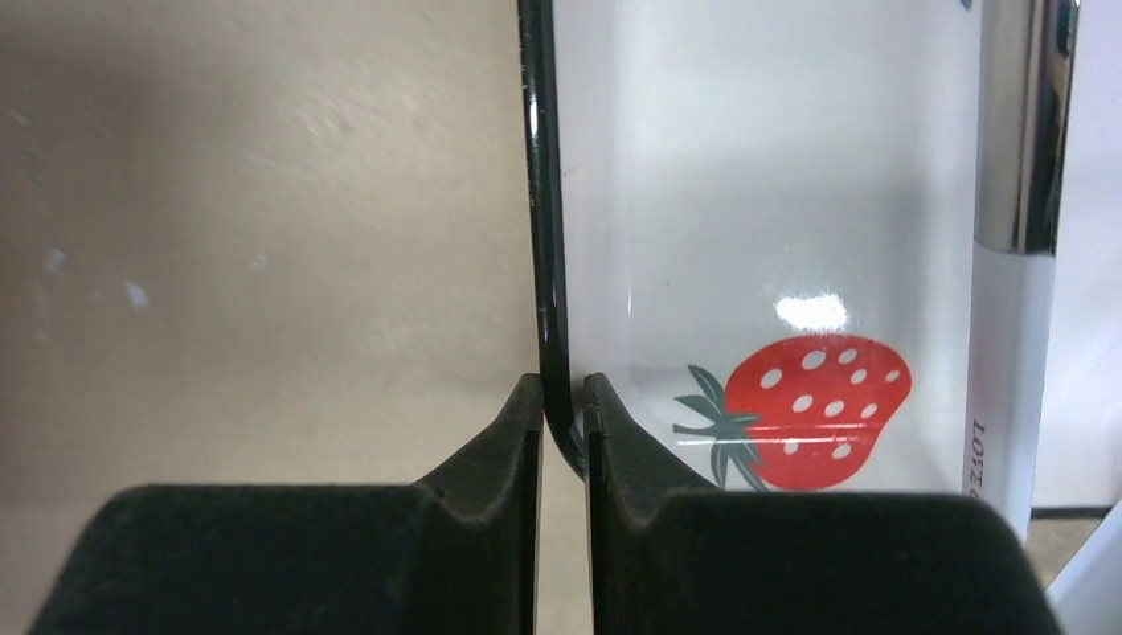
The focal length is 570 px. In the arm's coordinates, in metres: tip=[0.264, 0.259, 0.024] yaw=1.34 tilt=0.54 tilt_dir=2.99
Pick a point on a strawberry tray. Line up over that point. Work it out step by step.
Strawberry tray: pixel (741, 199)
Going straight down, the gripper lands at: (568, 369)
Error right in the picture ≈ 0.042 m
Error up in the picture ≈ 0.047 m
Picture right, in the arm's axes = (cos(yaw), sin(yaw)) = (cos(1.34), sin(1.34)) = (0.229, 0.973)
Picture up, in the arm's axes = (-sin(yaw), cos(yaw)) = (-0.973, 0.229)
Move = error right × picture right + error up × picture up = 0.042 × (0.229, 0.973) + 0.047 × (-0.973, 0.229) = (-0.036, 0.052) m
Goal = tip + move = (0.264, 0.259) + (-0.036, 0.052) = (0.228, 0.311) m
Distance to move = √((-0.036)² + 0.052²) = 0.063 m
Lined up to begin with (within 0.02 m)? 0.063 ≥ 0.02, so no
